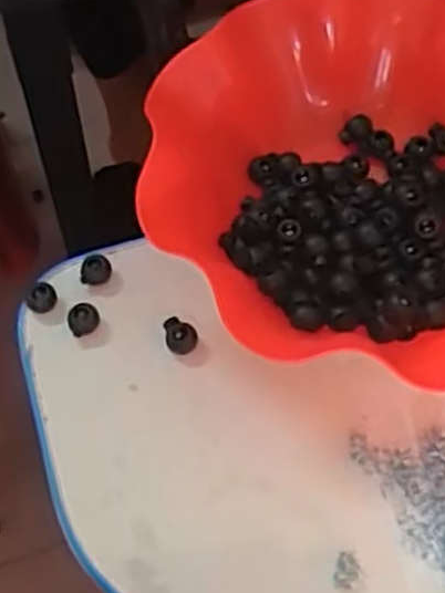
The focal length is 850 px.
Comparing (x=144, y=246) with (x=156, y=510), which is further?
(x=144, y=246)

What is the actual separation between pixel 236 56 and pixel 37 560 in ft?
2.46

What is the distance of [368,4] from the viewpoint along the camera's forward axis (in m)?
0.46

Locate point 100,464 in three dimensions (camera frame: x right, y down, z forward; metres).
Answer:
(-0.057, 0.078, 0.407)

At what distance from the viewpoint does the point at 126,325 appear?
43.4cm

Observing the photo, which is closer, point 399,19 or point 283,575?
point 283,575

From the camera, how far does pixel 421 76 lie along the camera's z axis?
0.47 metres

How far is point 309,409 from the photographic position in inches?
16.32

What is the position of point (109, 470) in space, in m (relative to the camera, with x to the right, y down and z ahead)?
(-0.053, 0.081, 0.405)

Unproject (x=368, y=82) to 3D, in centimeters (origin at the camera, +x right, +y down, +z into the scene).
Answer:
(8.2, -12.2, 47.4)

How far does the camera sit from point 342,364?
42.5 cm

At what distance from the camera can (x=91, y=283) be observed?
0.44 m

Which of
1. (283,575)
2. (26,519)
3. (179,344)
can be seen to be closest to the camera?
(283,575)

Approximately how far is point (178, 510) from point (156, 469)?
0.072ft

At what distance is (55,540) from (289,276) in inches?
28.44

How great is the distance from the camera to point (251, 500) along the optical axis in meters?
0.40

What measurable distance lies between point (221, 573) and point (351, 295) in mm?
139

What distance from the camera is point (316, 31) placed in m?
0.47

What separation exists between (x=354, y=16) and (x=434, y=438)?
0.23 m

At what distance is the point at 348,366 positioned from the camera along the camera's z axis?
424mm

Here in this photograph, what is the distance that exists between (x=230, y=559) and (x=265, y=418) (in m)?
0.07

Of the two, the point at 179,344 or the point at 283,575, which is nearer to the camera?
the point at 283,575

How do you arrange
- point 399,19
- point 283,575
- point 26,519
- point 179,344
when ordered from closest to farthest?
1. point 283,575
2. point 179,344
3. point 399,19
4. point 26,519
